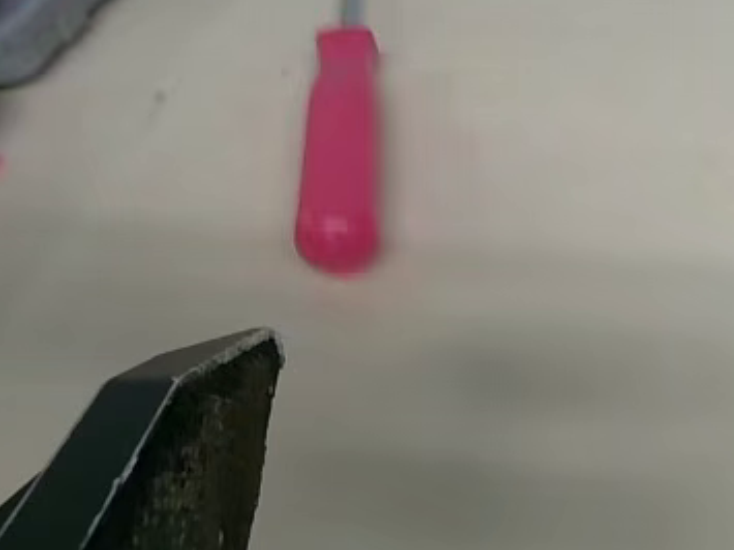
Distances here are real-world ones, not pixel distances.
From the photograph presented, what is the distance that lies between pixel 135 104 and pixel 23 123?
32 mm

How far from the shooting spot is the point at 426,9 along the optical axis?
281 mm

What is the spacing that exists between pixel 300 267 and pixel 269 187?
3.2cm

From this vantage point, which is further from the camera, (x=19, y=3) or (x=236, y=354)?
(x=19, y=3)

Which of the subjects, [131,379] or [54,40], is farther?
[54,40]

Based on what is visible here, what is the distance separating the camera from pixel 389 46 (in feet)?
0.883

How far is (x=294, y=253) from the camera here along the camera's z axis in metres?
0.215

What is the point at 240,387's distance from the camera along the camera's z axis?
90mm

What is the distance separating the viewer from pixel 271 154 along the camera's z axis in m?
0.241

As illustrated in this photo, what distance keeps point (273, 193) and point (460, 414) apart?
9.0 centimetres

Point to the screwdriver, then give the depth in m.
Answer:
[340, 141], 0.223 m

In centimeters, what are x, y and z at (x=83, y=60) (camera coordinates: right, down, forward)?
(-9.1, -6.9, 28.0)

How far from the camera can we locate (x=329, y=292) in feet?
0.673

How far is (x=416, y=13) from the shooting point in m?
0.280

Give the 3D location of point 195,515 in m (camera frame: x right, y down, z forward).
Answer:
(-0.015, 0.022, 0.075)

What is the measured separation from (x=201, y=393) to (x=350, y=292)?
126mm

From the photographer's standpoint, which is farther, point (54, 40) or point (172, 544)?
point (54, 40)

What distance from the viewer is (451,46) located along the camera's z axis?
266 millimetres
